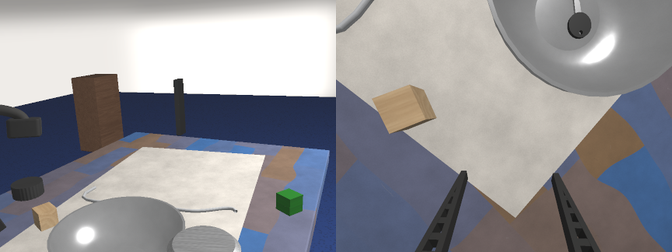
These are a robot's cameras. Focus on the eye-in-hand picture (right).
> The block - right of the hand or not?
no
> The gripper must shift which way to line up with the key, left or right?
right
> What is the depth gap between the gripper fingertips and the block, along the approach direction only? Round it.
2 cm
